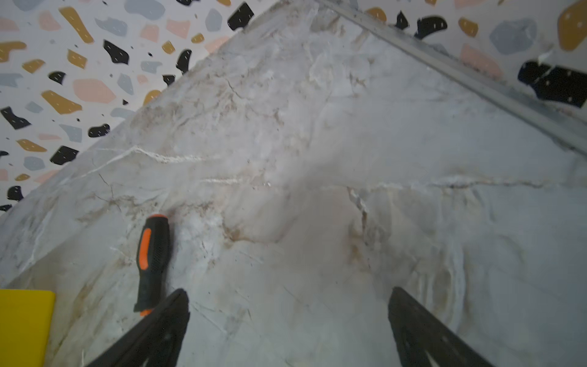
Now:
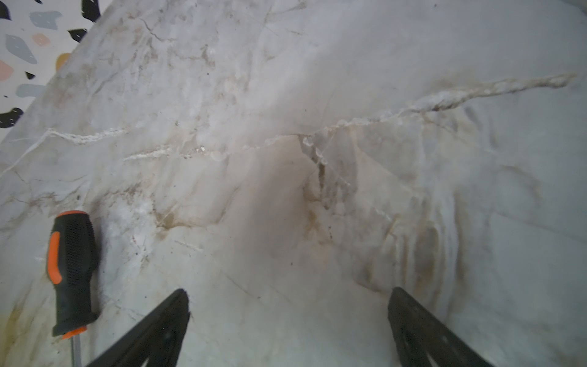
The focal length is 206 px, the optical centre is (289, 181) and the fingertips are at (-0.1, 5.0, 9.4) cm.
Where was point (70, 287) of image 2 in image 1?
[151, 274]
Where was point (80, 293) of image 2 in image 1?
[156, 281]
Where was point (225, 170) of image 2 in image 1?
[286, 203]
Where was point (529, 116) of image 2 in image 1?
[517, 203]
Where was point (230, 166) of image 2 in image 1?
[291, 201]
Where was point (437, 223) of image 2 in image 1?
[451, 268]
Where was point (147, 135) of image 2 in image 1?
[222, 165]
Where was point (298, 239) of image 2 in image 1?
[343, 265]
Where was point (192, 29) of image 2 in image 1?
[267, 95]
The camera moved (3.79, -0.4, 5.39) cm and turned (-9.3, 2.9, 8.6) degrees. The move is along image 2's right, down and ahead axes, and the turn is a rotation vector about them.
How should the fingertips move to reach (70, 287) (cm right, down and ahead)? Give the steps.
Match in image 1: (151, 274)
Lens distortion: small
Without the rotation = (151, 274) rotated by (9.3, -2.9, -8.6) degrees = (158, 258)
Shift in x = 158 − 70 = 88 px
Pixels from centre = 158 − 289 = -131 px
Depth = (focal length × move right − pixels from centre × move ahead) / shift = (206 × 3.79 − (-131) × 5.39) / 88 = (780.74 − (-706.09)) / 88 = 1486.83 / 88 = 16.9 cm
Right of the camera ≈ -18.0 cm
Down from the camera ≈ 8.2 cm
From the fingertips = (right, down, depth) − fingertips = (-18.0, 8.2, 16.9) − (-0.1, 5.0, 9.4) = (-17.9, 3.2, 7.5) cm
If I closed now, would that point be between the fingertips? no
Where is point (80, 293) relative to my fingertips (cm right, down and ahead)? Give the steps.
Match in image 1: (156, 281)
Lens distortion: small
Without the rotation = (156, 281) rotated by (9.3, -2.9, -8.6) degrees = (164, 263)
Shift in x = 164 − 80 = 84 px
Pixels from centre = 164 − 289 = -125 px
Depth = (focal length × move right − pixels from centre × move ahead) / shift = (206 × 3.79 − (-125) × 5.39) / 84 = (780.74 − (-673.75)) / 84 = 1454.49 / 84 = 17.3 cm
Right of the camera ≈ -17.6 cm
Down from the camera ≈ 8.8 cm
From the fingertips = (right, down, depth) − fingertips = (-17.6, 8.8, 17.3) − (-0.1, 5.0, 9.4) = (-17.5, 3.8, 7.9) cm
If I closed now, would that point be between the fingertips? no
